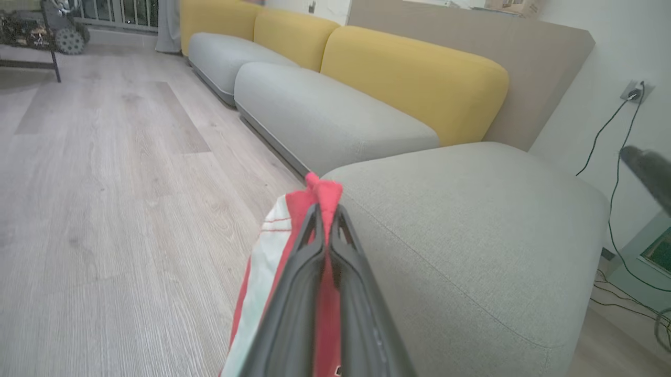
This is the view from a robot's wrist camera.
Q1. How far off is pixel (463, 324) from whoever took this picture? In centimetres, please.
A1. About 37.5 centimetres

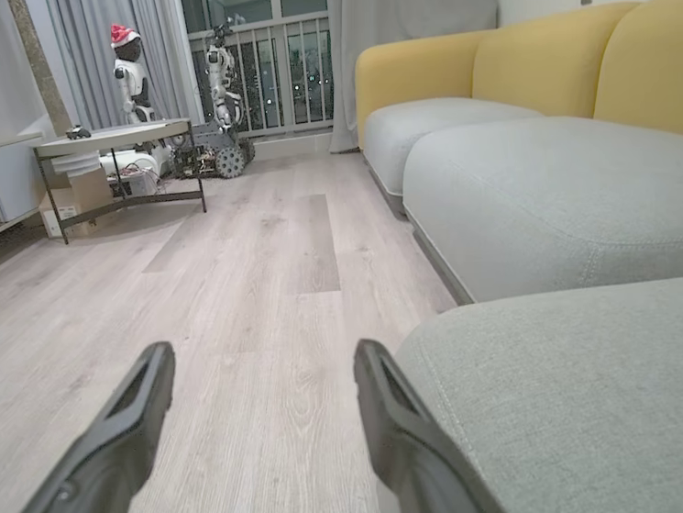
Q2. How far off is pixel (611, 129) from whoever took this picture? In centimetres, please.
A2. About 123.8 centimetres

